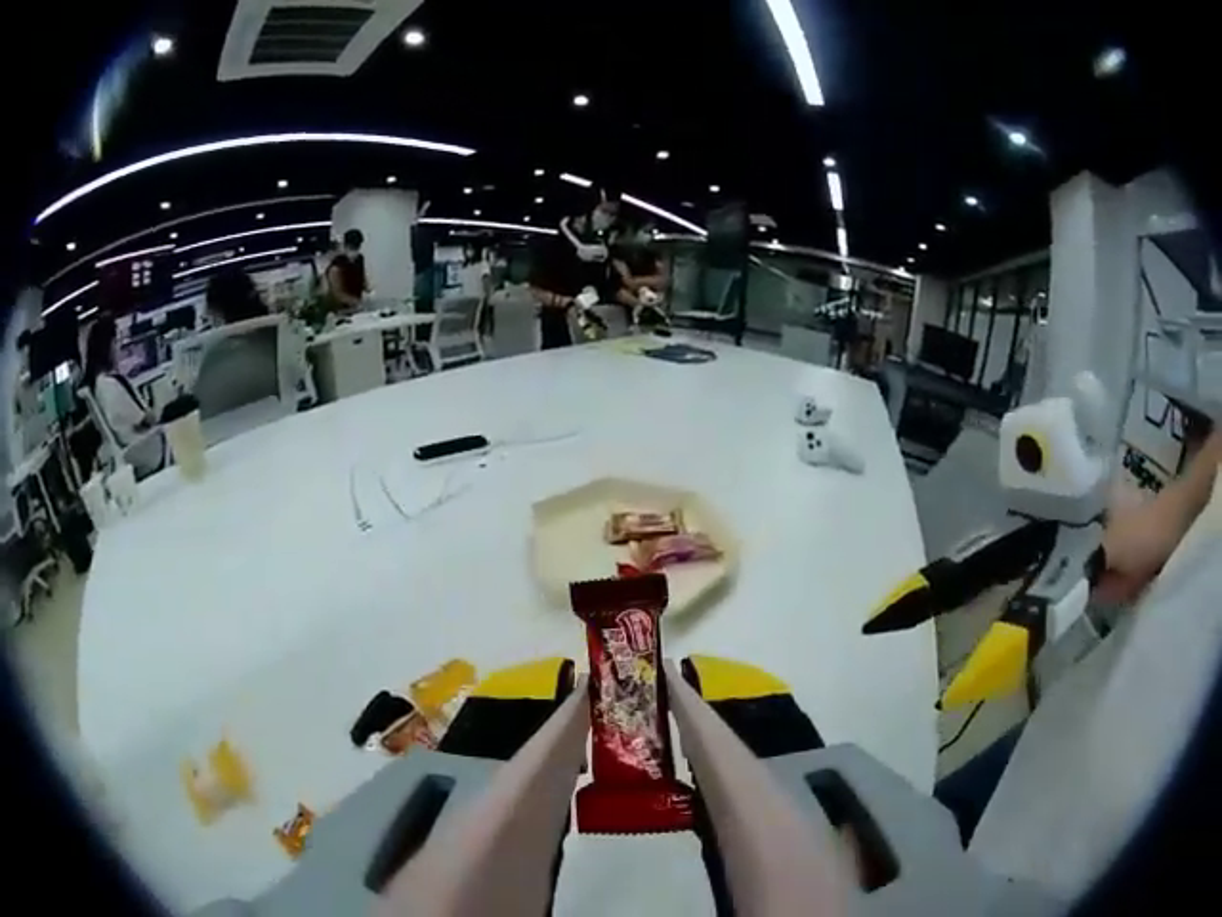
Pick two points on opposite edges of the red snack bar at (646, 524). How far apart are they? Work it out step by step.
Real size ≈ 8.2 cm
Edges: (605, 529), (683, 520)
Size in pixels = √((683 - 605)² + (529 - 520)²) = 79 px
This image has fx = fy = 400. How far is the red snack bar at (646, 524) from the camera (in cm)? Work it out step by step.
Distance from the camera = focal length × real size / size in pixels = 400 × 8.2 / 79 = 41.5 cm
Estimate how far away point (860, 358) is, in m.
4.446
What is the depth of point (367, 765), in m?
0.166
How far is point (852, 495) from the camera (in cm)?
55.0
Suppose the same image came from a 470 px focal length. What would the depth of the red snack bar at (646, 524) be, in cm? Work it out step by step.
Distance from the camera = focal length × real size / size in pixels = 470 × 8.2 / 79 = 48.8 cm
